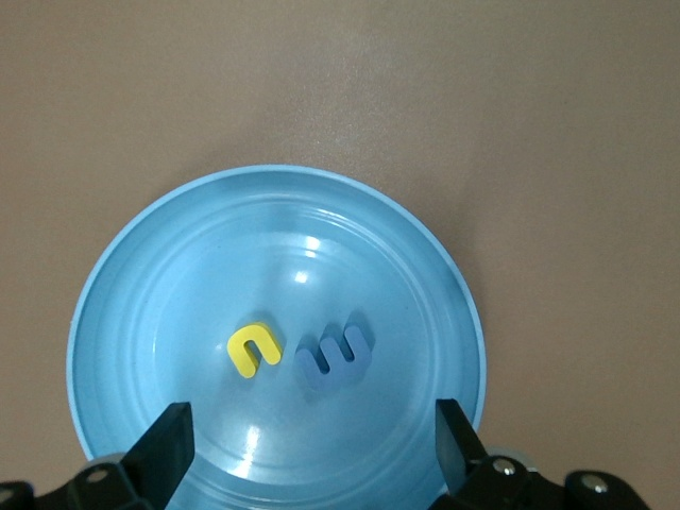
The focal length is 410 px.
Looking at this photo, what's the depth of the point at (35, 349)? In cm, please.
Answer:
21.6 centimetres
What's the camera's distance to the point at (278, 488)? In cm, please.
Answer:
21.6 centimetres
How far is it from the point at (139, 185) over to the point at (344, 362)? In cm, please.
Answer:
13.9 centimetres
